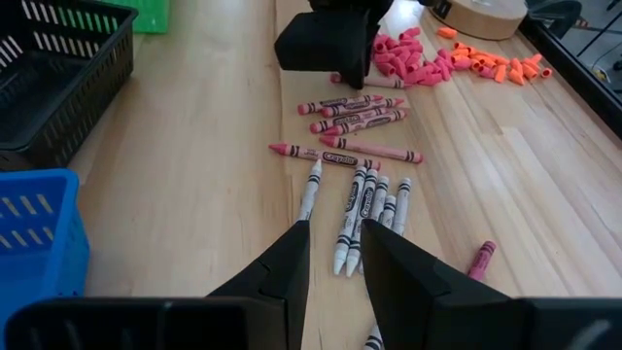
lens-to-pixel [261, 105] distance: 29 cm.
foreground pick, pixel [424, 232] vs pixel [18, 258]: Pixel [18, 258].
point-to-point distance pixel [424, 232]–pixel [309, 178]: 9 cm.
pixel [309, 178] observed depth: 24 cm.
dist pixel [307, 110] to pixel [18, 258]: 23 cm.
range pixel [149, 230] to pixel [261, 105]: 15 cm.
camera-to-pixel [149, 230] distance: 20 cm.
